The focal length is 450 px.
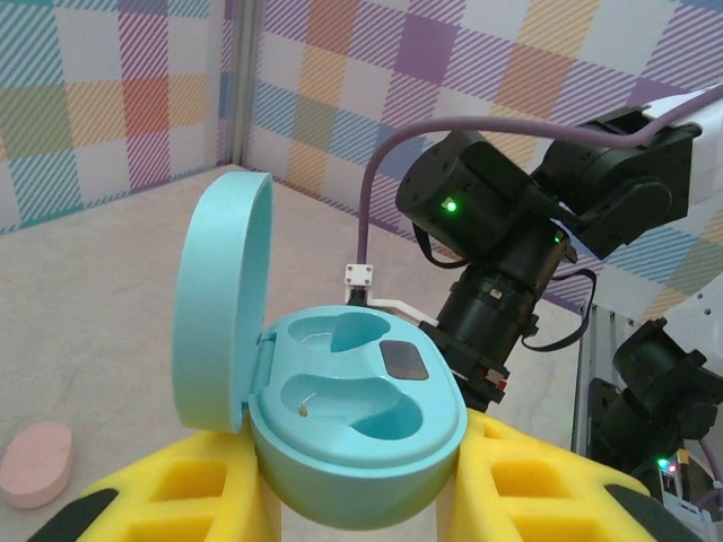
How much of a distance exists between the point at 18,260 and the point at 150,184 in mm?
298

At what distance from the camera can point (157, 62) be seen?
69.6cm

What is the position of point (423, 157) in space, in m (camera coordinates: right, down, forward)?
(0.047, -0.079, 0.305)

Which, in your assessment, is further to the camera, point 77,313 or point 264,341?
point 77,313

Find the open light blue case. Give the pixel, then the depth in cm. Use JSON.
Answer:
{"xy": [362, 446], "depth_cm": 6.5}

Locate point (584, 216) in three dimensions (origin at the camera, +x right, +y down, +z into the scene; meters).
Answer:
(0.143, -0.035, 0.274)

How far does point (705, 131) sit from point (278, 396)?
30.0 centimetres

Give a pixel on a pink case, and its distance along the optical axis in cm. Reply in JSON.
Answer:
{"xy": [34, 465], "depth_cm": 31.3}

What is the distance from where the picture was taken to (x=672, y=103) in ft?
0.942

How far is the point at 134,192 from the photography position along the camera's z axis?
757mm

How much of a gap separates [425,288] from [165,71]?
0.545m

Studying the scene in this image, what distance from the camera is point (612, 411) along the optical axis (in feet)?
1.521

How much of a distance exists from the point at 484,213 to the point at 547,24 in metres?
0.507

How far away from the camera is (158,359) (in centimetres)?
44.5

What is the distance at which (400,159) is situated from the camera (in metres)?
0.802

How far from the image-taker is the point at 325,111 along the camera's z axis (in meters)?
0.831

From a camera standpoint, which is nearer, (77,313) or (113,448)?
(113,448)

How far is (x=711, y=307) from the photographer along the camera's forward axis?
0.372 meters

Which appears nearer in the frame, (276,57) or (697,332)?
(697,332)
